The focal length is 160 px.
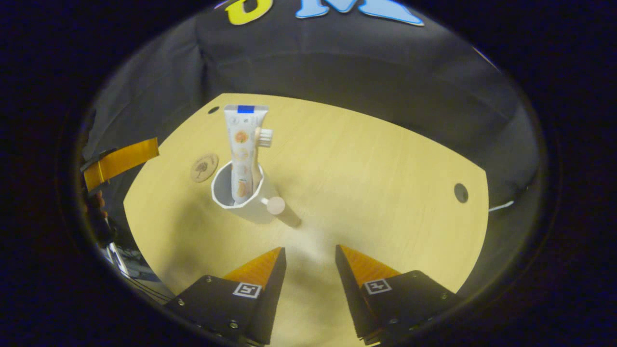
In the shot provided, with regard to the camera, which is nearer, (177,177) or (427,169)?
(427,169)

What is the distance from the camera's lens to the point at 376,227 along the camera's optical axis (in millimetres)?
236

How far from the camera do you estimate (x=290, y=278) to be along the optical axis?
8.48 inches

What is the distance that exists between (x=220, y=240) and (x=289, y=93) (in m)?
0.586

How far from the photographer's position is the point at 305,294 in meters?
0.198

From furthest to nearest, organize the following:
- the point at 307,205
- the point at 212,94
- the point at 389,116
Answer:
the point at 212,94, the point at 389,116, the point at 307,205

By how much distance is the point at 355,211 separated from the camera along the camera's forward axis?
0.258 metres

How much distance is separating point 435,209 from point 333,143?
10.74 inches

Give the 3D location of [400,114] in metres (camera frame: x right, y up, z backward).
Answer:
(0.267, 0.235, -0.341)

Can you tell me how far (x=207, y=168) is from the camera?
0.366 m

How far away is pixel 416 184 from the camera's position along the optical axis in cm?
25.8

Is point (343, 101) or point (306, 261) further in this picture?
point (343, 101)

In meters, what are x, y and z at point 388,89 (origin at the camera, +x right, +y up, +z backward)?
(0.221, 0.296, -0.298)

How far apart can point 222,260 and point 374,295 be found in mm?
278

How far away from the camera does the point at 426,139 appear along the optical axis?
311 mm

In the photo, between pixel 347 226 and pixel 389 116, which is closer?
pixel 347 226

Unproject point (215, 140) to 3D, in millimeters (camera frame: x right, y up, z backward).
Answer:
(-278, 170, -418)

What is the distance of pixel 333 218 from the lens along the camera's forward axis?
0.260 m

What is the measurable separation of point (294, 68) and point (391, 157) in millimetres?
455

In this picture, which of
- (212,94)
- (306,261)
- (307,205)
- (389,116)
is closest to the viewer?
(306,261)

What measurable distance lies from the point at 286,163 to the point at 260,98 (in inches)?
17.21

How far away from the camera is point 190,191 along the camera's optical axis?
33.9cm

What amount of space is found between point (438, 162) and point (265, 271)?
0.411 m
